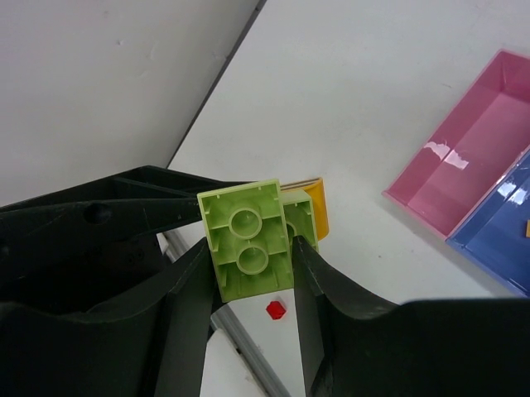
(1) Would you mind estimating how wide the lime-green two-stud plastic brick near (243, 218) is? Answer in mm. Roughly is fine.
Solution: 31 mm
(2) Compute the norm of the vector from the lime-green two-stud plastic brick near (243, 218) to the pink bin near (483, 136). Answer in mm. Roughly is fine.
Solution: 329 mm
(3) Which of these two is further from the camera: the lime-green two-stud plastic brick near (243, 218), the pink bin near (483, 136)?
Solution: The pink bin
